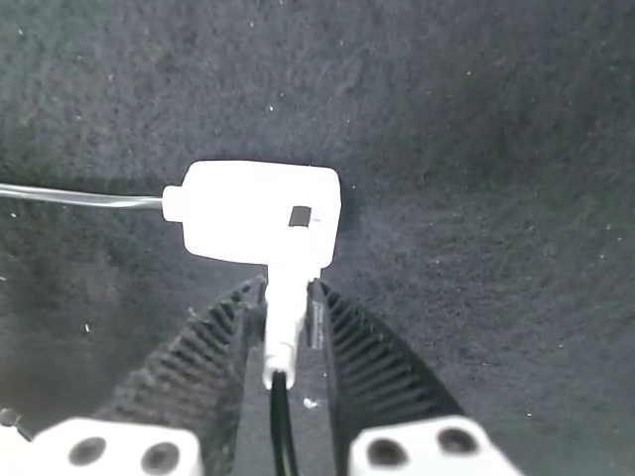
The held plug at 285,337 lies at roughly 5in from the camera.
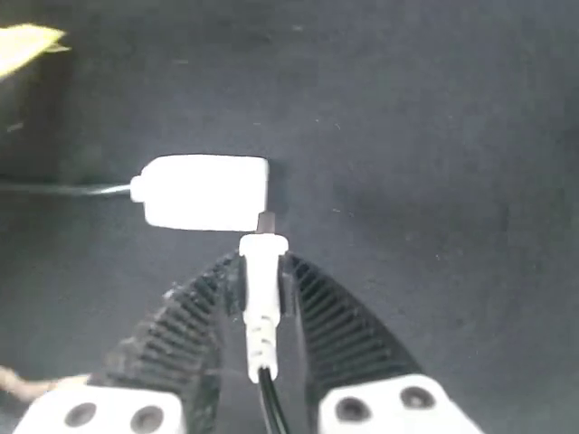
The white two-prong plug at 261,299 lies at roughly 5in from the camera.
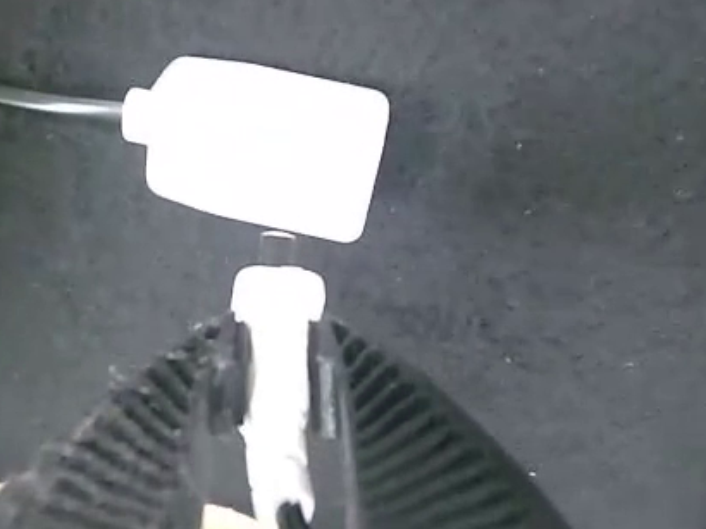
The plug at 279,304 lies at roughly 5in from the camera.
